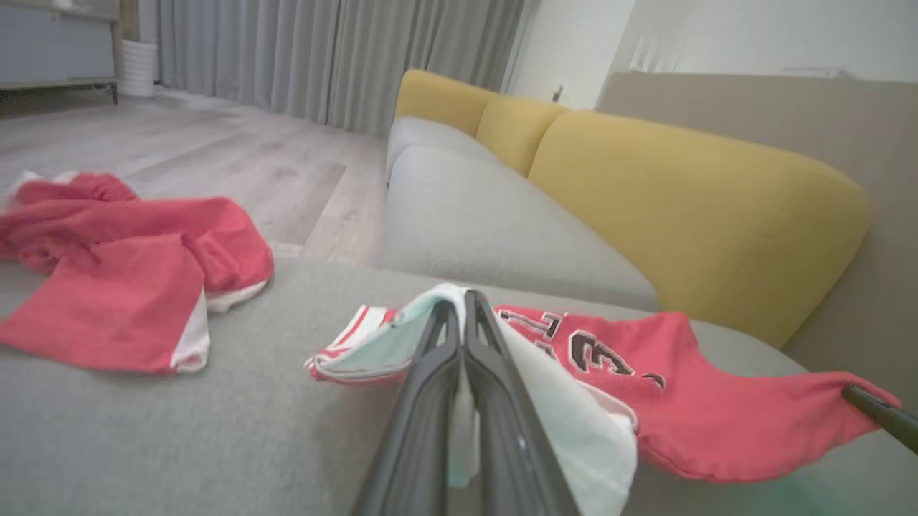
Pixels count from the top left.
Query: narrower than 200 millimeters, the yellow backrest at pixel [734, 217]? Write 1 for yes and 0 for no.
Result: 0
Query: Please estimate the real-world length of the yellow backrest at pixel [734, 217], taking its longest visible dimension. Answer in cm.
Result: 110.2 centimeters
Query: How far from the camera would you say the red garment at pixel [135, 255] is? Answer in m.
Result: 0.261 meters
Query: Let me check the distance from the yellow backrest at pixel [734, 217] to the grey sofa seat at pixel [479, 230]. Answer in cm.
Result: 50.2 centimeters
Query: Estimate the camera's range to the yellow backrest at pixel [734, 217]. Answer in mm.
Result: 674 millimeters
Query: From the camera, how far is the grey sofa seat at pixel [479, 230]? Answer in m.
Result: 0.704 meters
